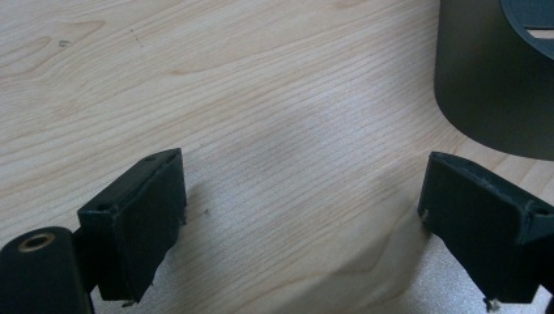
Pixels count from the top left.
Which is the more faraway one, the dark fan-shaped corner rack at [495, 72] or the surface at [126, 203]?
dark fan-shaped corner rack at [495, 72]
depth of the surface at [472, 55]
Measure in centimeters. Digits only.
13.0
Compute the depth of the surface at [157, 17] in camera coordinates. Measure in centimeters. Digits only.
17.8
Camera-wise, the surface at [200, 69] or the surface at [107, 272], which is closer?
surface at [107, 272]
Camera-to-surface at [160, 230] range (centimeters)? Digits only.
8.3
